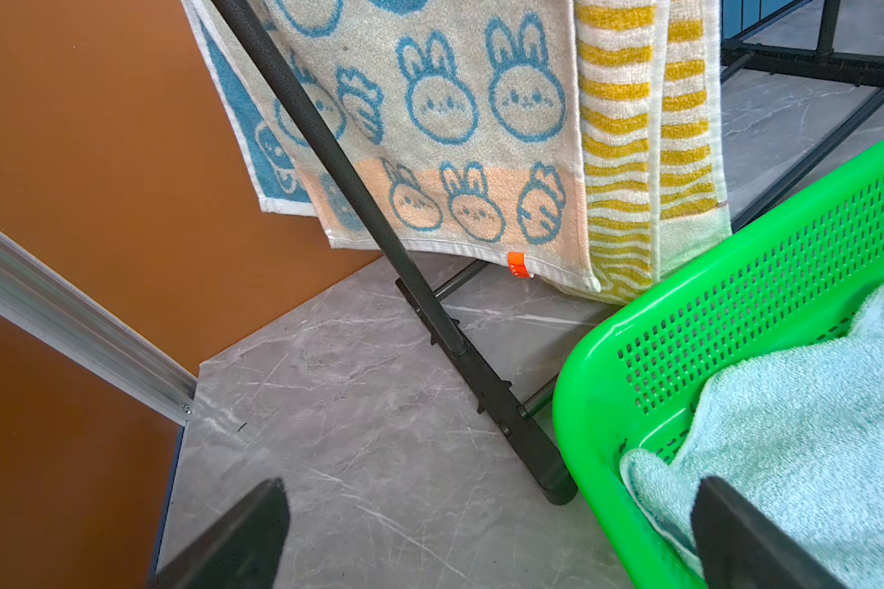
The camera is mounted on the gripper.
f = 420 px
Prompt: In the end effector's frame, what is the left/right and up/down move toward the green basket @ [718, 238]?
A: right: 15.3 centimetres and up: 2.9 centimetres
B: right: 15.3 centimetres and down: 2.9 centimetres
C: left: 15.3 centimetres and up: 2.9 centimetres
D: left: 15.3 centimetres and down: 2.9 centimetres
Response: B

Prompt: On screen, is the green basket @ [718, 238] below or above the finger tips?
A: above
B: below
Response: A

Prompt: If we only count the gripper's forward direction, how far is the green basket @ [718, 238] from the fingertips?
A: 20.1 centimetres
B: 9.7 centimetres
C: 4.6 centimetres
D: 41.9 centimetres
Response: A

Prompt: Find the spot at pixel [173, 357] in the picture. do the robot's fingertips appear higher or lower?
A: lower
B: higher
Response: A

